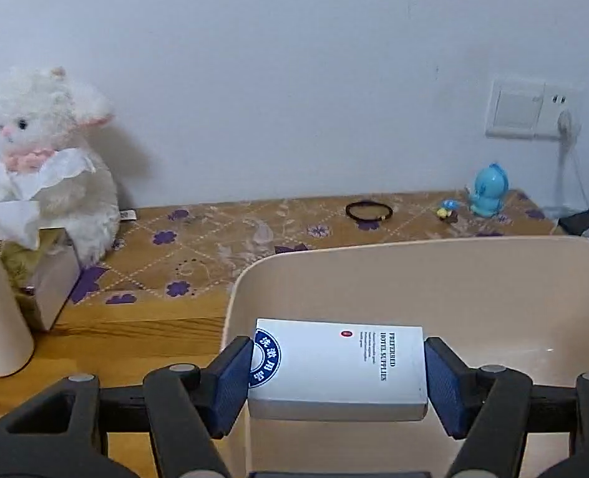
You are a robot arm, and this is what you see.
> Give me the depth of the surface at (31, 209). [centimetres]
~40.9 centimetres
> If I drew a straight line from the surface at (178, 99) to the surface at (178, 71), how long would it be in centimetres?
~3.6 centimetres
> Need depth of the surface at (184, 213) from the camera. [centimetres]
~60.4 centimetres
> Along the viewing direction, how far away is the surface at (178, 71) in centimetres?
~53.1 centimetres
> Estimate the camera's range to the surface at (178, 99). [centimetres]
~54.9 centimetres
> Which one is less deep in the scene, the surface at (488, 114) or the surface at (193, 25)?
the surface at (193, 25)
